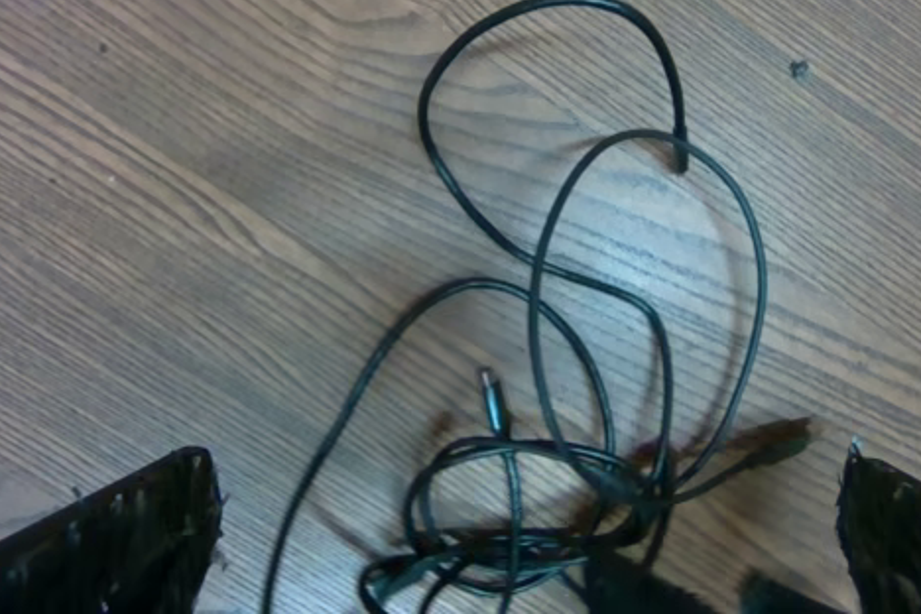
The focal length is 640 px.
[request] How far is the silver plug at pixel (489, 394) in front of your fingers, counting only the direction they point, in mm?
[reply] 179 mm ahead.
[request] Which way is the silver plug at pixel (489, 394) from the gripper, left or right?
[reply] The silver plug at pixel (489, 394)? left.
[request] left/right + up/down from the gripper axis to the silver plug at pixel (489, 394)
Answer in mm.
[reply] It's 24 mm left and 122 mm down.
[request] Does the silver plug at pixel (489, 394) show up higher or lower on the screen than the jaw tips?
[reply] The silver plug at pixel (489, 394) is higher in the frame.
